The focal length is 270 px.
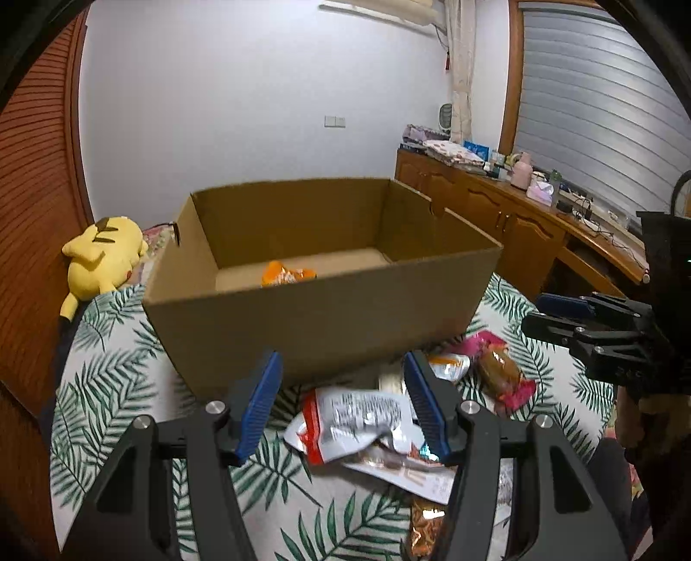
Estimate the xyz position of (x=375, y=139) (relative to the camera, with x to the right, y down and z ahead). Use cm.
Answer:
(25.7, -121.3, 193.2)

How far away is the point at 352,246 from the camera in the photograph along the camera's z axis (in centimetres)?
44.1

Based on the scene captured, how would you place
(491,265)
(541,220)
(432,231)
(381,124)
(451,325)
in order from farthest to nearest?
1. (381,124)
2. (541,220)
3. (432,231)
4. (451,325)
5. (491,265)

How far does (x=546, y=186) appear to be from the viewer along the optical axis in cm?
109.4

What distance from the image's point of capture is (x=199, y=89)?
46.55 inches

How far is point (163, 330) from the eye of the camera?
139mm

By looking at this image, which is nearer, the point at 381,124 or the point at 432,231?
the point at 432,231

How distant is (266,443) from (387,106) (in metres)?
2.295

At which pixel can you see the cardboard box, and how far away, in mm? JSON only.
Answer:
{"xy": [319, 319], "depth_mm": 184}

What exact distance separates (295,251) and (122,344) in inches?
11.31

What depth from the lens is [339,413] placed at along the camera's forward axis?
0.186 meters

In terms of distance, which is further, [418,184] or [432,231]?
[418,184]

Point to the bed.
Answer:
(112,370)

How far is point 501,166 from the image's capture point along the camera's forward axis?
147.2cm

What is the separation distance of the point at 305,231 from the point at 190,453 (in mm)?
364

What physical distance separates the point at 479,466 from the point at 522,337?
1.082 ft

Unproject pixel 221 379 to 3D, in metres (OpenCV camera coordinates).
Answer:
(-0.098, 0.074, 0.188)

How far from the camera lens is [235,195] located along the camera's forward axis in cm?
32.2

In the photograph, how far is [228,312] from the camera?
0.493ft
